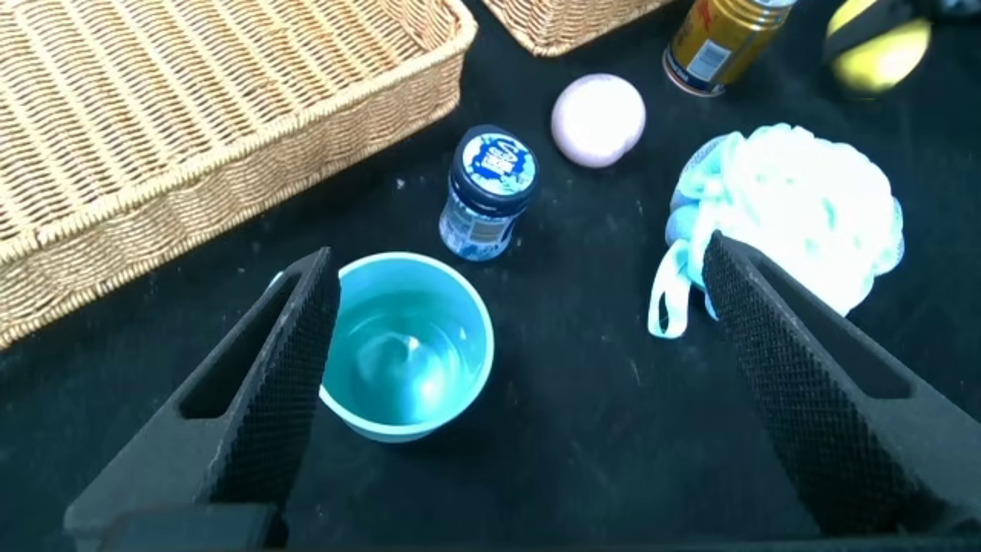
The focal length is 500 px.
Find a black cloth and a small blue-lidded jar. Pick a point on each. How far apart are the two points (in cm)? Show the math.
Black cloth: at (604, 450), depth ≈ 29.6 cm
Small blue-lidded jar: at (495, 166), depth ≈ 26.8 cm
Offset across the image ≈ 17.7 cm
Depth offset = 29.6 − 26.8 = 2.8 cm
Straight-line distance = √(offset across the image² + depth offset²) = √(17.7² + 2.8²) = 17.9 cm
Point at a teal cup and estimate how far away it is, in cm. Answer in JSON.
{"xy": [410, 358], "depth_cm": 29.2}
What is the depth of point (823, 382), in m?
0.082
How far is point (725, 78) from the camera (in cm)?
41.8
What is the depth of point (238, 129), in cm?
33.0
